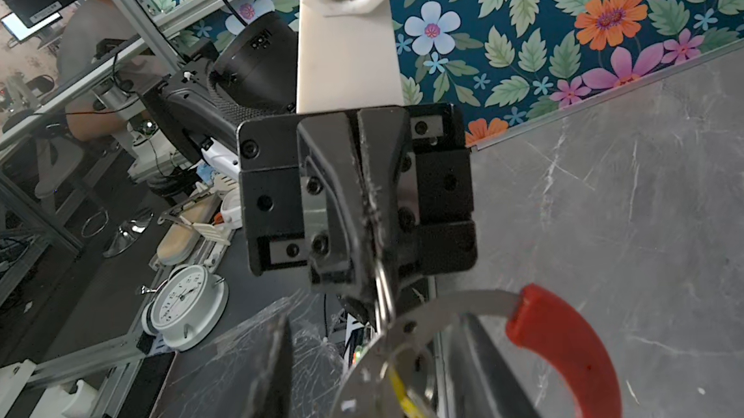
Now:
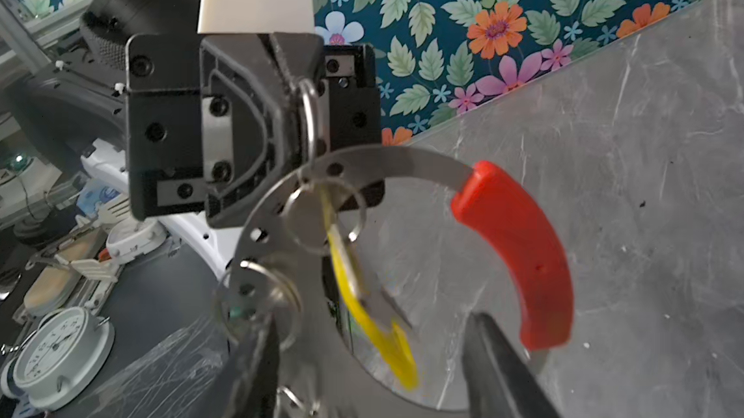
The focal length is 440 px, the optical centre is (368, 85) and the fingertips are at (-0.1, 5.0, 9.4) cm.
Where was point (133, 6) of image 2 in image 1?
[249, 63]
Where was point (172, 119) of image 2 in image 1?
[277, 192]
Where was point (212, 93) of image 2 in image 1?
[308, 174]
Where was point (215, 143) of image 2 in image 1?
[314, 217]
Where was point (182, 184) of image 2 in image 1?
[290, 244]
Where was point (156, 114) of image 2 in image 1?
[264, 188]
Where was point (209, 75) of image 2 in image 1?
[305, 159]
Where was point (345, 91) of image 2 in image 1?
[434, 155]
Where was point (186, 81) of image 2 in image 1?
[287, 160]
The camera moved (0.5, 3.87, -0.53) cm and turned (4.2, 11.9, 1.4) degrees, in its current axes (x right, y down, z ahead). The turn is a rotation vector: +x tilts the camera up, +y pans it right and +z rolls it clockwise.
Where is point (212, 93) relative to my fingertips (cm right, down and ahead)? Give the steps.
Match in image 1: (308, 174)
Lens distortion: small
Without the rotation = (308, 174) rotated by (-4.2, -11.9, -1.4) degrees = (211, 217)
Shift in y = 217 - 93 = 124 px
Pixels from centre = 217 - 85 = 132 px
Depth = (focal length * move down - pixels from centre * move ahead) / shift = (440 * 3.87 - 132 * (-0.53)) / 124 = (1702.8 - (-69.96)) / 124 = 1772.76 / 124 = 14.3 cm
Right of the camera = (x - centre x) * depth / focal length = (212 - 368) * 14.3 / 440 = -5.1 cm
Down from the camera = (y - centre y) * depth / focal length = (93 - 85) * 14.3 / 440 = 0.3 cm
From the fingertips = (right, down, depth) - fingertips = (-5.1, 0.3, 14.3) - (-0.1, 5.0, 9.4) = (-5.0, -4.7, 4.9) cm
Is that point where the fingertips would close? no
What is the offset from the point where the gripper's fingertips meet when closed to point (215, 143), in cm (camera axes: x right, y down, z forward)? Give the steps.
Match in image 1: (314, 217)
Lens distortion: small
Without the rotation = (314, 217) rotated by (-4.2, -11.9, -1.4) degrees = (219, 263)
Shift in y = 263 - 143 = 120 px
Pixels from centre = 263 - 85 = 178 px
Depth = (focal length * move down - pixels from centre * move ahead) / shift = (440 * 3.87 - 178 * (-0.53)) / 120 = (1702.8 - (-94.34)) / 120 = 1797.14 / 120 = 15.0 cm
Right of the camera = (x - centre x) * depth / focal length = (215 - 368) * 15.0 / 440 = -5.2 cm
Down from the camera = (y - centre y) * depth / focal length = (143 - 85) * 15.0 / 440 = 2.0 cm
From the fingertips = (right, down, depth) - fingertips = (-5.2, 2.0, 15.0) - (-0.1, 5.0, 9.4) = (-5.1, -3.0, 5.6) cm
Is that point where the fingertips would close? no
